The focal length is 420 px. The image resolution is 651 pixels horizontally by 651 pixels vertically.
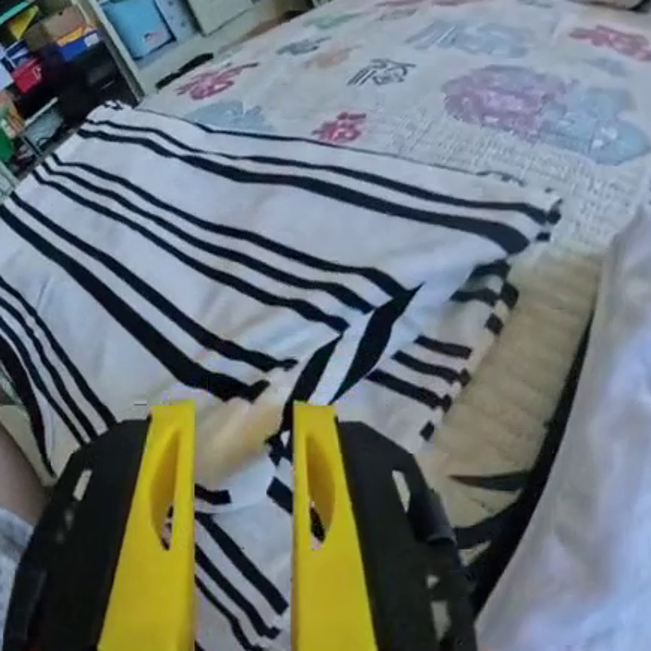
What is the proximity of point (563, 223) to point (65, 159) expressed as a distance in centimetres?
49.7

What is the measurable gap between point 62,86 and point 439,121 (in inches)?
84.30

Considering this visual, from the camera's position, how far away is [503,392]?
19.5 cm

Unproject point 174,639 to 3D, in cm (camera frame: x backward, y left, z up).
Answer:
(-4.9, 2.2, -4.8)

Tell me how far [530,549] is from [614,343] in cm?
8.0

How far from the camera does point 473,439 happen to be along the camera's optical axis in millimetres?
184

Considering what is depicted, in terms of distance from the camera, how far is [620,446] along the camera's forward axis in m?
0.118

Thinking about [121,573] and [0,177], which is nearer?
[121,573]

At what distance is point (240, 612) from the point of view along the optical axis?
152 millimetres

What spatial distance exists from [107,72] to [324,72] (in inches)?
68.23

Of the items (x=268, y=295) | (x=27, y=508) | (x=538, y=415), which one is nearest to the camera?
(x=538, y=415)

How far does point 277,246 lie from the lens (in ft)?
0.873

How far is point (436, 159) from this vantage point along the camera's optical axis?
0.306m

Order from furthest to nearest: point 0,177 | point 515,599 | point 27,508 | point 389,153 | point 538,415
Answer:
point 0,177, point 27,508, point 389,153, point 538,415, point 515,599

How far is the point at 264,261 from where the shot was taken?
0.261m

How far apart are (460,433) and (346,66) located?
42.0 centimetres

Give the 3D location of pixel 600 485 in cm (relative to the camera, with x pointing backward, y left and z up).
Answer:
(-11.4, -9.0, -4.5)

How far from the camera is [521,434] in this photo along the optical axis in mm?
181

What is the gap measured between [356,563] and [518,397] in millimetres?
152

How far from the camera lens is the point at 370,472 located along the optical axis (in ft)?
0.294

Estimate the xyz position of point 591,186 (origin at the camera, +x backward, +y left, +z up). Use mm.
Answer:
(-260, -183, 101)

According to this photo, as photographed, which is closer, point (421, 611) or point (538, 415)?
point (421, 611)

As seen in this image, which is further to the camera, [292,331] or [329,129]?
[329,129]
